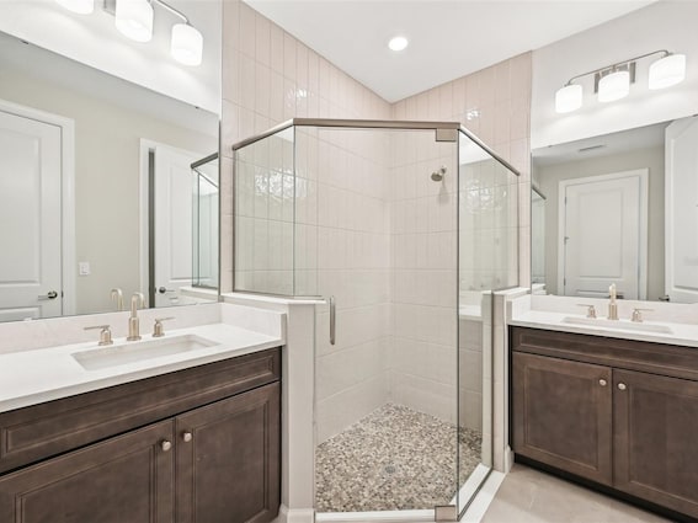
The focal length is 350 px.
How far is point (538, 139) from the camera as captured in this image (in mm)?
2477

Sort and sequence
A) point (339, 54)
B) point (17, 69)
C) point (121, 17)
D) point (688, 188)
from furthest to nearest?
point (339, 54)
point (688, 188)
point (121, 17)
point (17, 69)

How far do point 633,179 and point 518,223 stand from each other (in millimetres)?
661

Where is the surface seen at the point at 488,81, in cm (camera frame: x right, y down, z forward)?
(106, -138, 271)

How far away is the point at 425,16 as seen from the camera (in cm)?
216

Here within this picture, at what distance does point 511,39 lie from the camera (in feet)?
7.86

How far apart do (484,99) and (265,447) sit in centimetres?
279

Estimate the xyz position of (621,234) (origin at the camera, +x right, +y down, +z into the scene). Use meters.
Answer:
(1.68, -0.17, 2.22)

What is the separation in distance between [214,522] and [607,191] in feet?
9.00

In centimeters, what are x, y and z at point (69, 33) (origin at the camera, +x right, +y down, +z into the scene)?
(-118, -96, 140)

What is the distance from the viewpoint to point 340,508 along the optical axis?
1699 millimetres

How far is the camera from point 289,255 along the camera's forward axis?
181 centimetres

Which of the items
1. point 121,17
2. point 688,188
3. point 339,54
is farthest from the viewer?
point 339,54

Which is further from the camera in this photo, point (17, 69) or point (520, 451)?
point (520, 451)

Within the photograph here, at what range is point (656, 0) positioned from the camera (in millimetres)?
2081

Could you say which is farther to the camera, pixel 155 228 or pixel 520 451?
pixel 520 451

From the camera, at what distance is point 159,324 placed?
157 cm

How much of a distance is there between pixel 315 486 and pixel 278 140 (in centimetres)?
175

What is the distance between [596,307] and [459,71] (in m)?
1.98

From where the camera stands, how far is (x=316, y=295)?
180 centimetres

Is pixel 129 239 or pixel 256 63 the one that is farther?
pixel 256 63

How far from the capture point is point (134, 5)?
1561 mm
